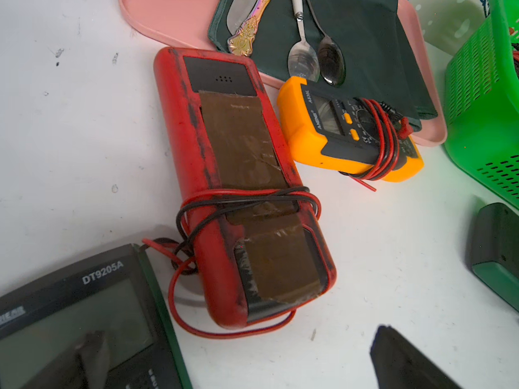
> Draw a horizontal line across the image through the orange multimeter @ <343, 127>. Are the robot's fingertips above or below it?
Below.
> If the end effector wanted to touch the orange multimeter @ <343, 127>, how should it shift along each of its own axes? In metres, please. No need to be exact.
Right by 0.08 m, up by 0.02 m, forward by 0.16 m.
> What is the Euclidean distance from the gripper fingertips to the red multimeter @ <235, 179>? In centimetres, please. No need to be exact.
Around 10 cm.
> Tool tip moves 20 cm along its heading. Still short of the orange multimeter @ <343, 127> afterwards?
No.
